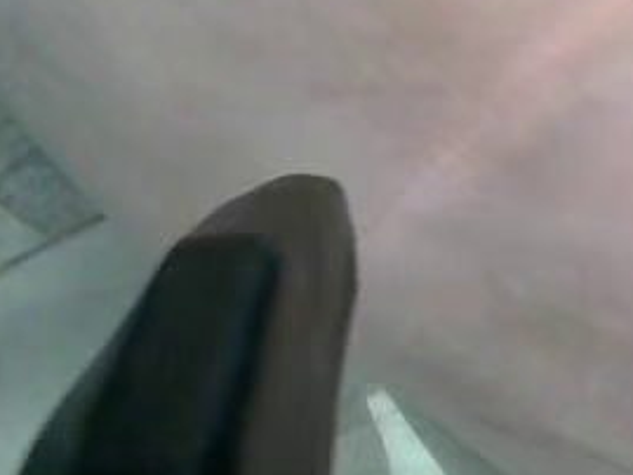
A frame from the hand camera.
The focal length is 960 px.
Is point <504, 158> further back in the scene than point <328, 450>?

yes

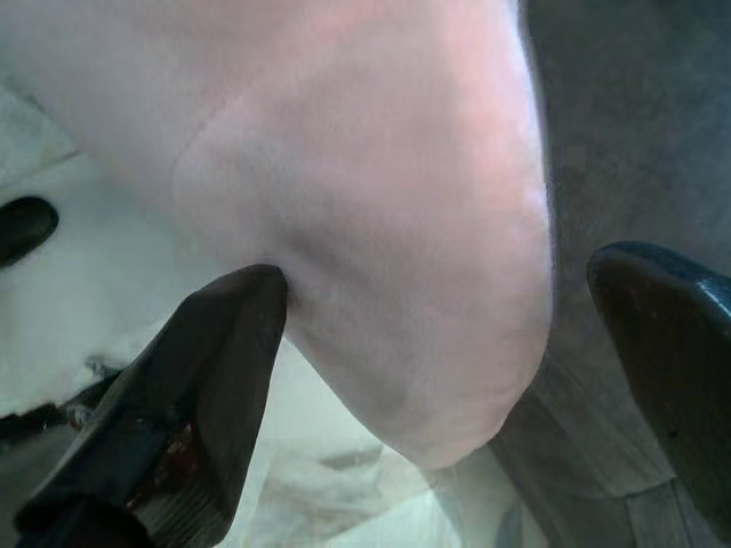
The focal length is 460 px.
Is point <323, 469> further back in the scene than point <620, 42>?

yes

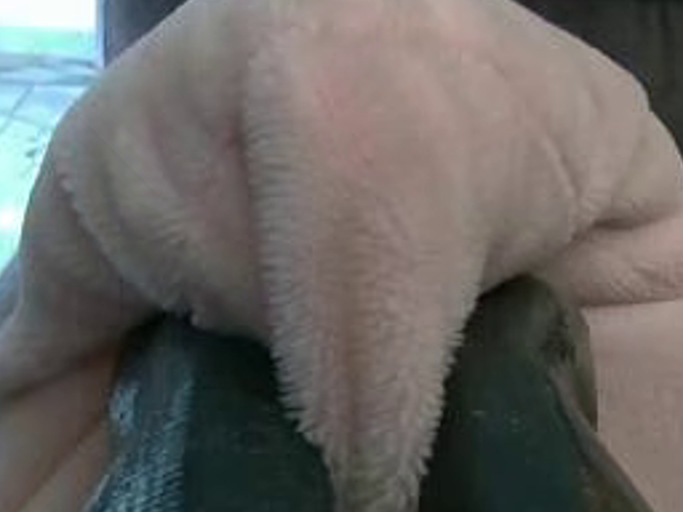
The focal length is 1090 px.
Is point <369, 329> further back in the scene than point <588, 289>?

no

